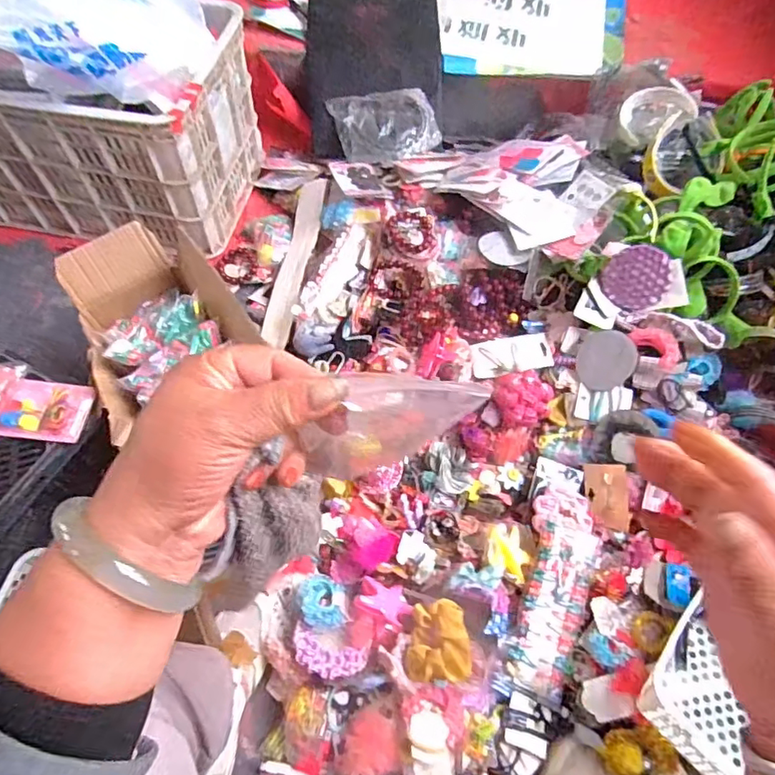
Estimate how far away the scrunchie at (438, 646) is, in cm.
67.2
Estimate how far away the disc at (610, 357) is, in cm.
83.4
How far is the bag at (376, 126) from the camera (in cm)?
109.1
